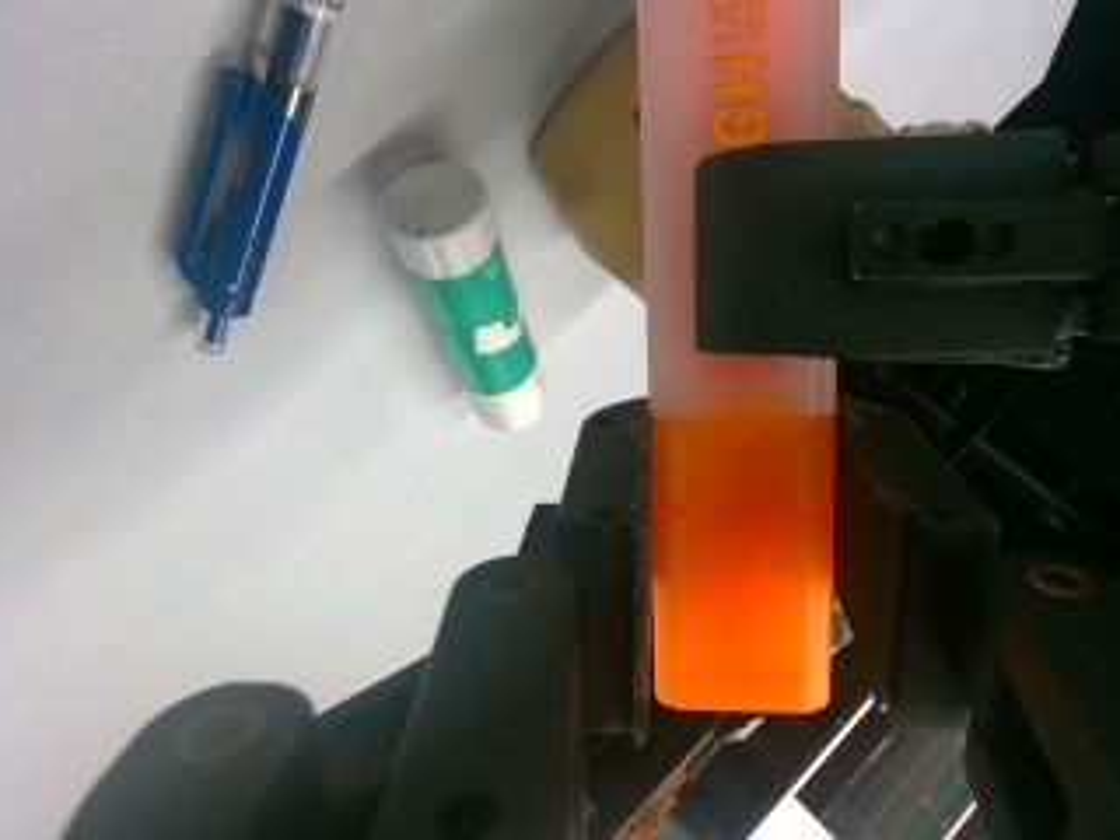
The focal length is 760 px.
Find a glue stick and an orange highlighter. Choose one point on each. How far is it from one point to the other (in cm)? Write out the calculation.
Glue stick: pixel (432, 201), depth ≈ 17.4 cm
Orange highlighter: pixel (736, 54), depth ≈ 7.7 cm
Difference in the image plane ≈ 6.3 cm
Depth difference = 17.4 - 7.7 = 9.7 cm
Total distance = √(difference in the image plane² + depth difference²) = √(6.3² + 9.7²) = 11.6 cm
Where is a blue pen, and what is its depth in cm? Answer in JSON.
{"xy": [260, 103], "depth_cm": 13.6}
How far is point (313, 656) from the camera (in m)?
0.30
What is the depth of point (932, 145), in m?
0.07
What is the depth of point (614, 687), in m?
0.08
